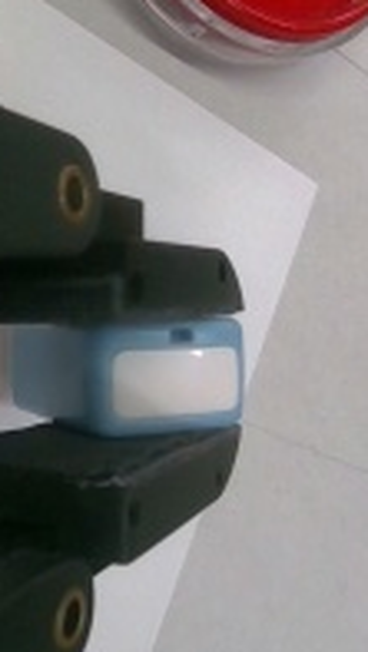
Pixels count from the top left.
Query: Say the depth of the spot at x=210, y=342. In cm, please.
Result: 10.6 centimetres
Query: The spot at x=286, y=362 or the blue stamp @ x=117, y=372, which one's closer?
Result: the blue stamp @ x=117, y=372
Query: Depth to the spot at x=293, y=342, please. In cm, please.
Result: 17.4 centimetres
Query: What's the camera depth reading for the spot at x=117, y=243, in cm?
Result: 8.6 centimetres
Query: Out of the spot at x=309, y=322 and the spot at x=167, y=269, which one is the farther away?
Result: the spot at x=309, y=322
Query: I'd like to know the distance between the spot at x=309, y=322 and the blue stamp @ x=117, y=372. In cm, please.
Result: 8.8 centimetres
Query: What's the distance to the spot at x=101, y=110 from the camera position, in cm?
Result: 14.4 centimetres
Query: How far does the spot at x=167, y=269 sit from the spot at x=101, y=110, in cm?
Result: 6.3 centimetres
